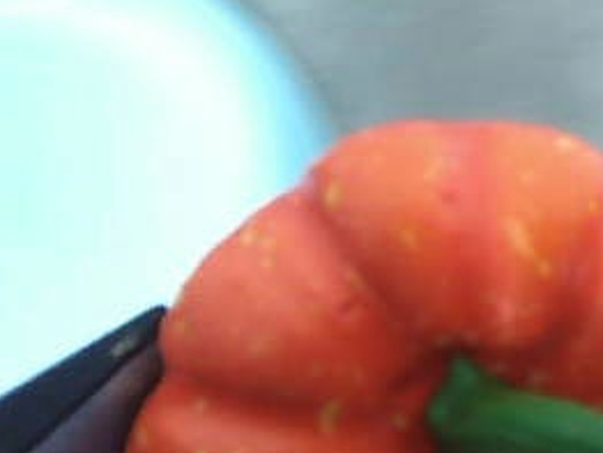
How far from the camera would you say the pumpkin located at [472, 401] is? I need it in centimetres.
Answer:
Around 9.5 centimetres.
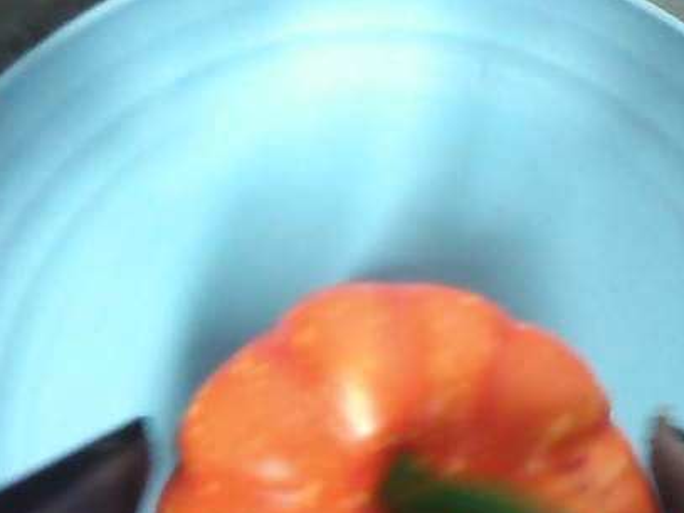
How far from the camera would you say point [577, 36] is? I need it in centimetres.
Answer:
Around 15.6 centimetres.
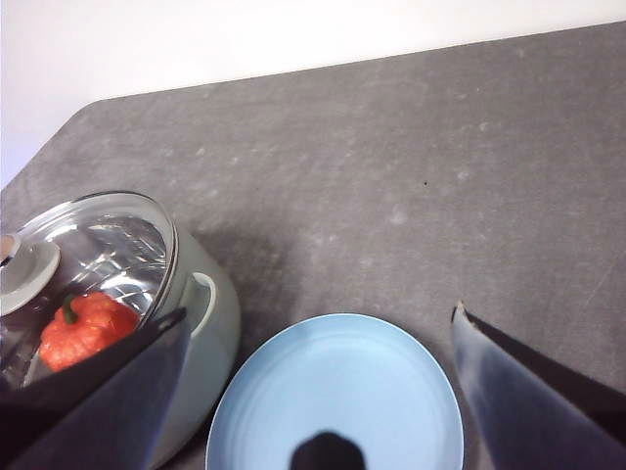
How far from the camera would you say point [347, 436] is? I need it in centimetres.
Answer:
Around 34.8 centimetres.
